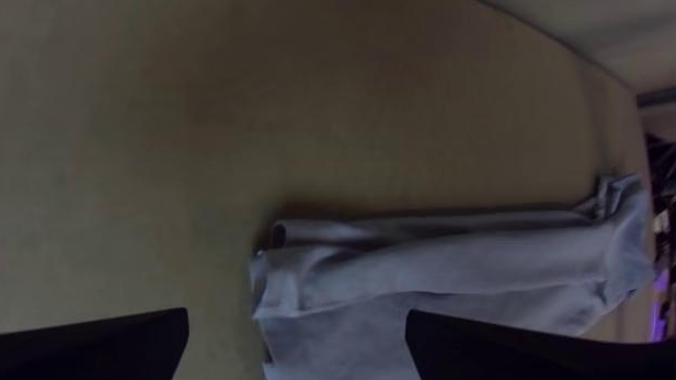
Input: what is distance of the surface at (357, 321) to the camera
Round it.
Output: 23 cm.
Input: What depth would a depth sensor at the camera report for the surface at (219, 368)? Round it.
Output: 18 cm.
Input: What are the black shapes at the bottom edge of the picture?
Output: They look like the fingers of the gripper that the camera is mounted on.
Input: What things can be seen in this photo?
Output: A crumpled grey cloth on a tan surface, two dark gripper fingers, and a dim, cluttered background with a purple glow.
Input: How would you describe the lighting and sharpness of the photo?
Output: The photo is dimly lit and somewhat soft and blurry.
